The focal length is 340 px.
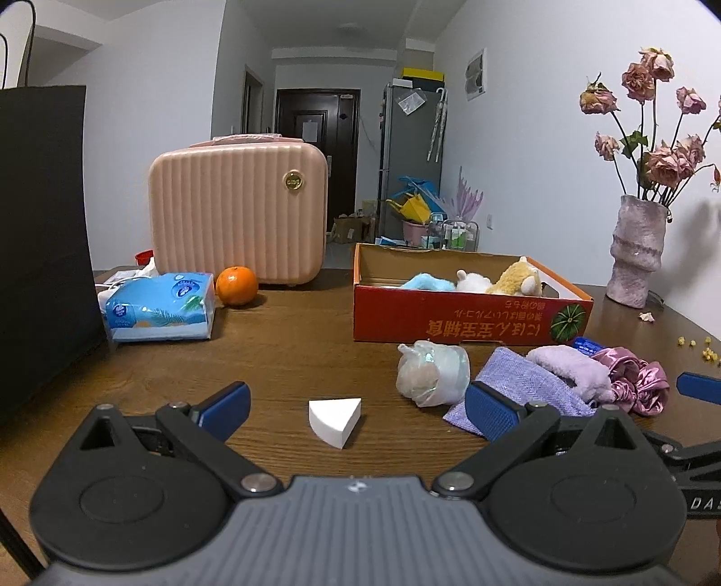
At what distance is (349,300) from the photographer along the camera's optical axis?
0.52 meters

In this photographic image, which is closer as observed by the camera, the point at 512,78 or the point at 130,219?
the point at 512,78

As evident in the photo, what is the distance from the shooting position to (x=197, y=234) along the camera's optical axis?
493 mm

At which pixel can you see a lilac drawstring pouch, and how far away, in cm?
[527, 390], 24.5 cm

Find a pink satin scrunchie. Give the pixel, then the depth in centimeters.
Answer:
[636,379], 25.4 centimeters

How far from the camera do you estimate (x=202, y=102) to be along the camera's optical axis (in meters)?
2.14

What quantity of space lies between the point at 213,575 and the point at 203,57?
3061 millimetres

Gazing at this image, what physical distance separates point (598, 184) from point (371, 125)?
4.00 m

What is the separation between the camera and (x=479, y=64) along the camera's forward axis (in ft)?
5.79

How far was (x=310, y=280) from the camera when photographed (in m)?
0.54

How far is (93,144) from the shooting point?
211.3cm

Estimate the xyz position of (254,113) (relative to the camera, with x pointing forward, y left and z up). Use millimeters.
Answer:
(3453, 1253, 2257)

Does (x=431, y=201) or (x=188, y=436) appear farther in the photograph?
(x=431, y=201)

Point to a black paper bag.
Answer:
[41, 244]

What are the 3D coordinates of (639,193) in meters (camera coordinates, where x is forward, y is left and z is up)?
(0.494, -0.587, 0.227)

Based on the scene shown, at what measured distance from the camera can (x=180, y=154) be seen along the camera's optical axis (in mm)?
443

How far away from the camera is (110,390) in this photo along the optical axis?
10.34 inches

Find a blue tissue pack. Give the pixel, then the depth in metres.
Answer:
(160, 307), 0.343 metres

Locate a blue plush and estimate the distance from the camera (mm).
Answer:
(426, 283), 370 mm

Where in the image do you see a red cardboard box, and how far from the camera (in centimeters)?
(451, 322), 38.5 centimeters

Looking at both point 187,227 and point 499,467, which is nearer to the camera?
point 499,467

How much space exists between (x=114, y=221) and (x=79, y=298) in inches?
115.80

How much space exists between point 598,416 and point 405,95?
316.8cm
